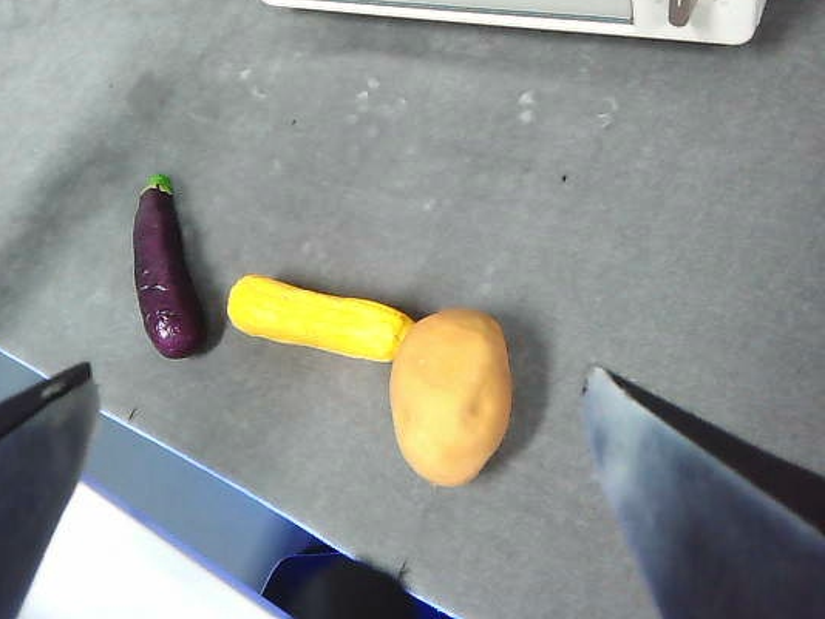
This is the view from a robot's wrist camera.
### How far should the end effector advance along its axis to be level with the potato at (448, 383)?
I'd say 18.3 cm.

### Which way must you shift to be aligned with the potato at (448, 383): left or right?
Should be right.

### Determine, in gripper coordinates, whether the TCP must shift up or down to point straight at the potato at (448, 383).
The gripper should go down.

